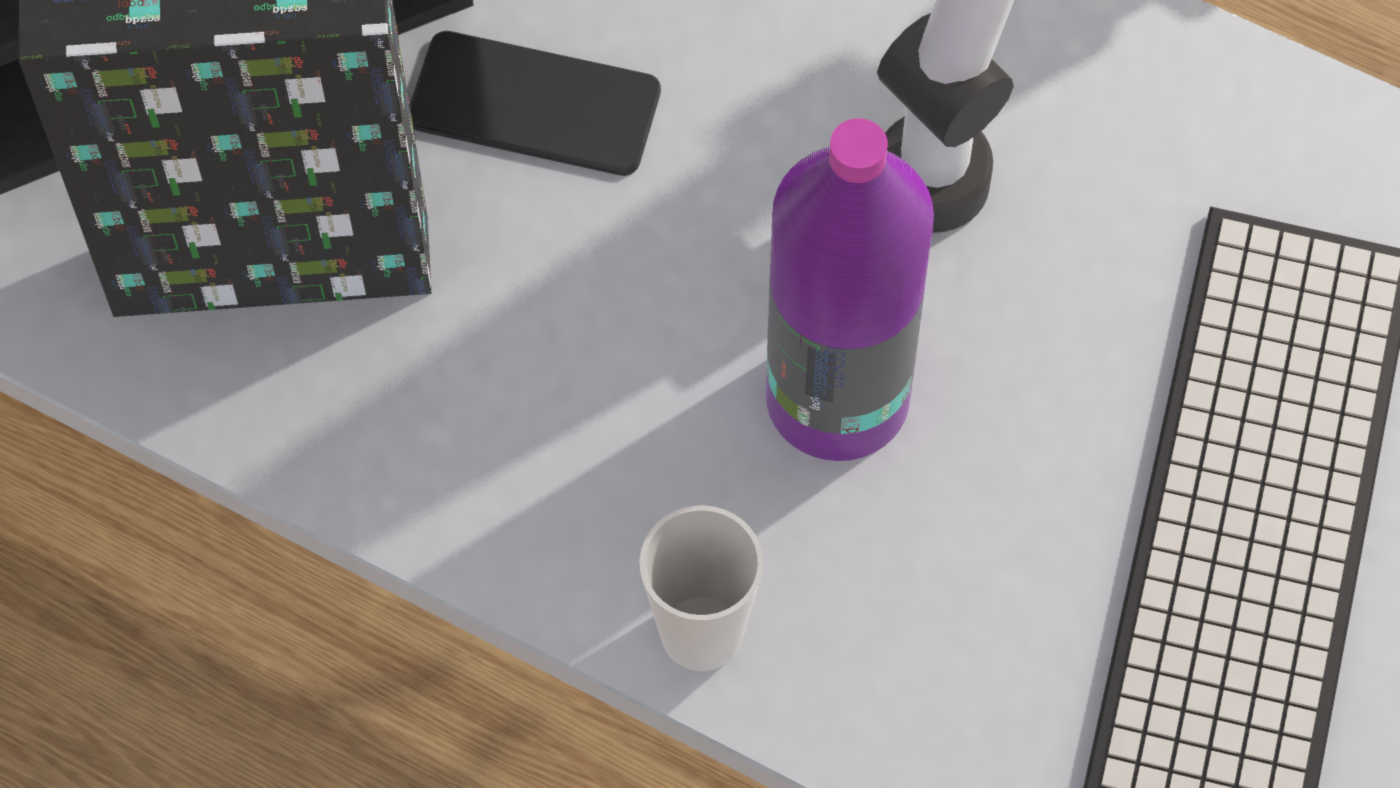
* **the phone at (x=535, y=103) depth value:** 208 cm
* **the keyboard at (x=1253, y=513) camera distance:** 195 cm
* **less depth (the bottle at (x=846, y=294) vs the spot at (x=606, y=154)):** the bottle at (x=846, y=294)
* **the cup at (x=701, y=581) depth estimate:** 193 cm
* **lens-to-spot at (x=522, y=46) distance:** 210 cm
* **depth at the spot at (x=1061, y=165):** 207 cm
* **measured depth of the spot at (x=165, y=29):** 176 cm
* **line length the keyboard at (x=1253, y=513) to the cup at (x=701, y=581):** 33 cm
